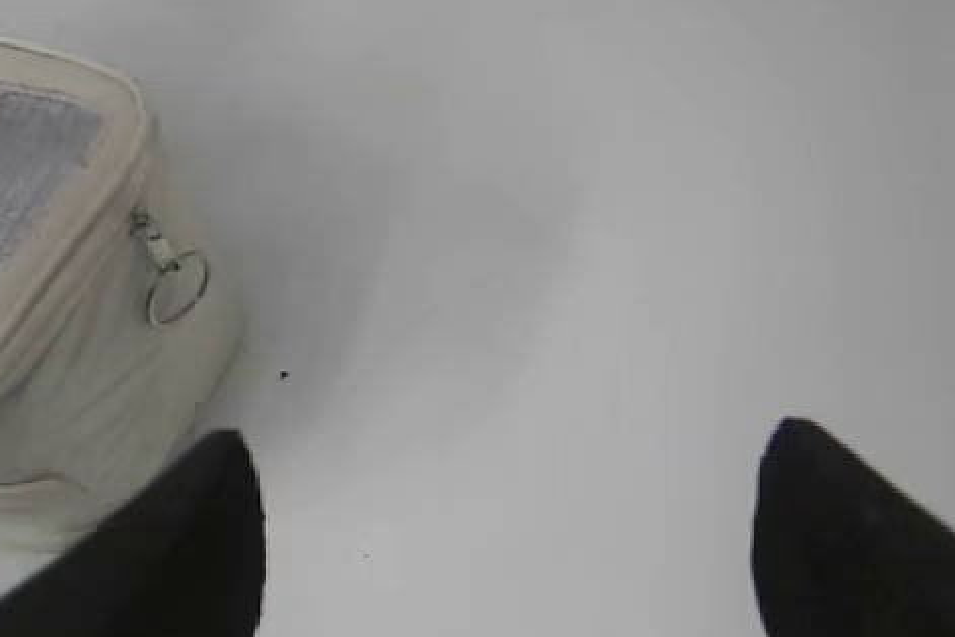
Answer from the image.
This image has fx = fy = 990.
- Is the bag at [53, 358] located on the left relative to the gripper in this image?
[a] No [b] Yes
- b
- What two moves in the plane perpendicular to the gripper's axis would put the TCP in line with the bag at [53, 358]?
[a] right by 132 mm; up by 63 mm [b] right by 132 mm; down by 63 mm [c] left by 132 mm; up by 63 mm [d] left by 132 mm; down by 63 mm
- d
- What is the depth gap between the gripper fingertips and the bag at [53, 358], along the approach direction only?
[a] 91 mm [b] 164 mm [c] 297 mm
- b
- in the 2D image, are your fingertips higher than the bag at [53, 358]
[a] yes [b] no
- b
